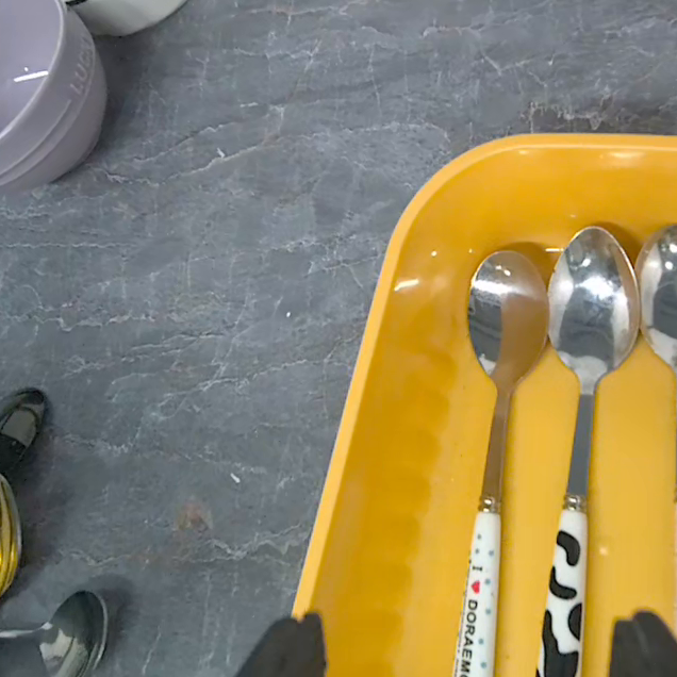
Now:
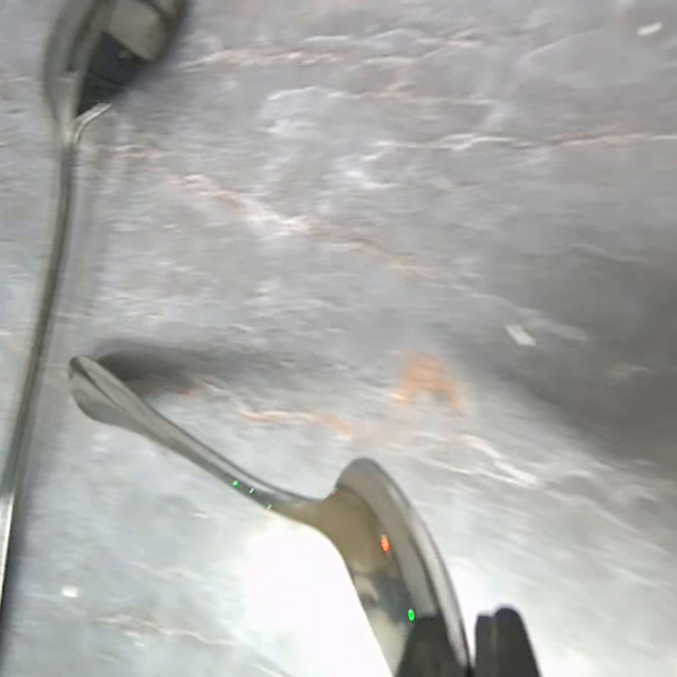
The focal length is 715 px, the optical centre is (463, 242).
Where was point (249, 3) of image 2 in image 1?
[101, 337]
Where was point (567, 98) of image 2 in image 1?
[254, 354]
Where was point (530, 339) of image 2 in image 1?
[240, 478]
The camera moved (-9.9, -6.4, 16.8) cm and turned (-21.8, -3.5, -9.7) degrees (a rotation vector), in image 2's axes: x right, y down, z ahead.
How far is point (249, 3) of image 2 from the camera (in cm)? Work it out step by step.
In image 1: (101, 337)
Lens distortion: small, but non-square pixels can throw off triangulation
Estimated depth ≈ 19.9 cm
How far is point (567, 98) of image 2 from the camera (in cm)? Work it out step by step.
In image 1: (254, 354)
Lens distortion: small, but non-square pixels can throw off triangulation
Estimated depth ≈ 16.8 cm
